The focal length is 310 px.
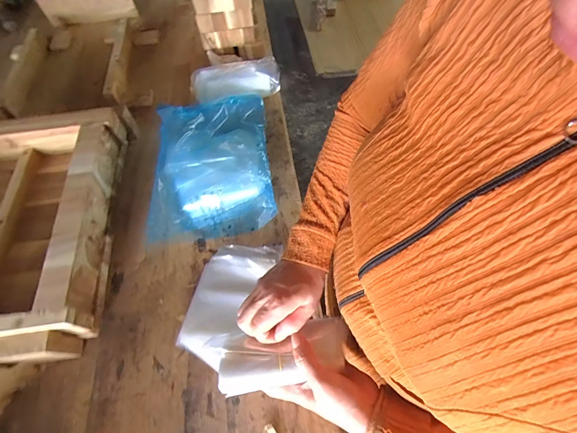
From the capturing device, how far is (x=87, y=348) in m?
0.474

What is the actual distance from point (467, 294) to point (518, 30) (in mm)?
144

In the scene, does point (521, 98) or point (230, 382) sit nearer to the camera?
point (521, 98)

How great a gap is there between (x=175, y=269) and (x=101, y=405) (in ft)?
0.700

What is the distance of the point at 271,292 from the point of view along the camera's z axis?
34.9 cm

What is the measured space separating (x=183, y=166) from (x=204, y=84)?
23.9 centimetres

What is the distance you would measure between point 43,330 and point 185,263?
0.679 feet

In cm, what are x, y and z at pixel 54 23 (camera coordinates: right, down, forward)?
(-64.1, -52.9, 84.6)

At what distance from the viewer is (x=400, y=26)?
0.285m

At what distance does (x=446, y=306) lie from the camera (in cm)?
17.9

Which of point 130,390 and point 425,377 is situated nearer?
point 425,377

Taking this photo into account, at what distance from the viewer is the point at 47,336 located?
1.351 feet

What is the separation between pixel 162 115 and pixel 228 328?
0.440 meters

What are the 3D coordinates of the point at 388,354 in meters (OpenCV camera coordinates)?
(0.097, 0.134, 0.299)

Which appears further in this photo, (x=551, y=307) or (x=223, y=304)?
(x=223, y=304)

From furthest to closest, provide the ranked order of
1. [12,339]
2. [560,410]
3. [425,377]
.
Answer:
[12,339] > [425,377] > [560,410]

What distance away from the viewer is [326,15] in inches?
80.01

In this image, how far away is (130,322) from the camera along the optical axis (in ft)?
1.625

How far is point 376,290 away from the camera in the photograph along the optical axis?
231mm

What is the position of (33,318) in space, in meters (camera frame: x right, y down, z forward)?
(-0.340, 0.135, 0.412)

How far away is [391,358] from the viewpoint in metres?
0.298

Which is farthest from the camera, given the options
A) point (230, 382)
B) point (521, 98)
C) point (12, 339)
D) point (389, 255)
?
point (12, 339)
